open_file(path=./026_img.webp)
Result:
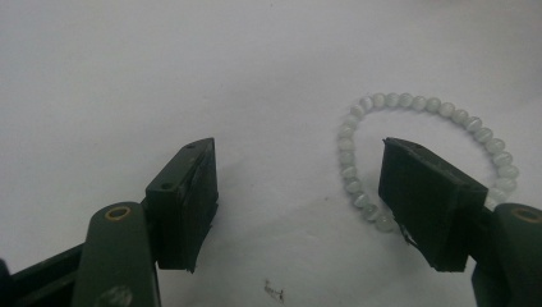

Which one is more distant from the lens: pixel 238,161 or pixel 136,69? pixel 136,69
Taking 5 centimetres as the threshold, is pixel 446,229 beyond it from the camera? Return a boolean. true
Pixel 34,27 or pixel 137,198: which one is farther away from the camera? pixel 34,27
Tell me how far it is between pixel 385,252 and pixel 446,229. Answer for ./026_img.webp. 3.5 centimetres
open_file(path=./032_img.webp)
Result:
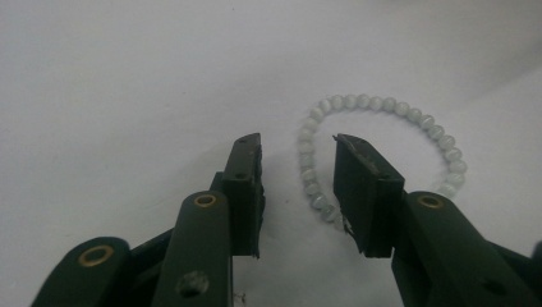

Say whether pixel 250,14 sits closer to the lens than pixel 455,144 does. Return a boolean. false
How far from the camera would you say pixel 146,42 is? 14.5 centimetres
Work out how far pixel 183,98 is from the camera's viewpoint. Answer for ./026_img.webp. 12.7 centimetres
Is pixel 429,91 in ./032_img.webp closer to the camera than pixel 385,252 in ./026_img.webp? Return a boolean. false
